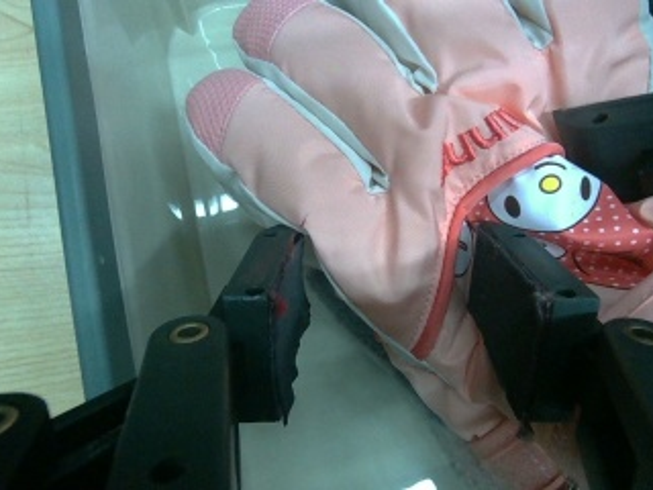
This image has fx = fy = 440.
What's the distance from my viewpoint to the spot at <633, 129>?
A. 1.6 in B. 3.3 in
B
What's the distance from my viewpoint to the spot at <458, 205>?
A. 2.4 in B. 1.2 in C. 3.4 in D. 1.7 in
C
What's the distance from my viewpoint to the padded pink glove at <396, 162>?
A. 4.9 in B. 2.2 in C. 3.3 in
C
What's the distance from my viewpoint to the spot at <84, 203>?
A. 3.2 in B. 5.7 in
A
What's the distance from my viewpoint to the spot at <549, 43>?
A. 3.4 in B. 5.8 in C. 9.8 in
A
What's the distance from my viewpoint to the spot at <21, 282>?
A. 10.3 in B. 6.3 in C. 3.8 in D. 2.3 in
B
